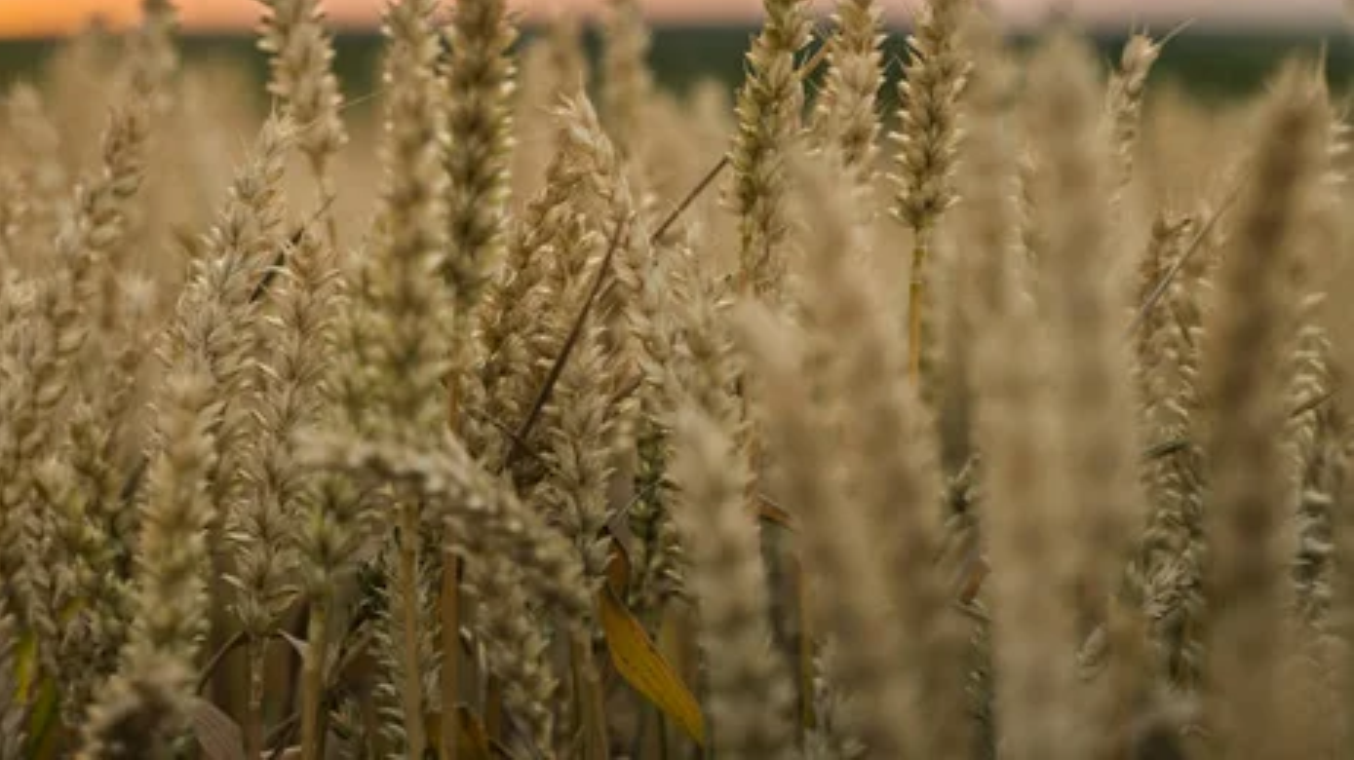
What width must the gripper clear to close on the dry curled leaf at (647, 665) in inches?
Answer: ~0.4 in
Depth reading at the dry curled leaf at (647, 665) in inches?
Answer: ~22.3 in
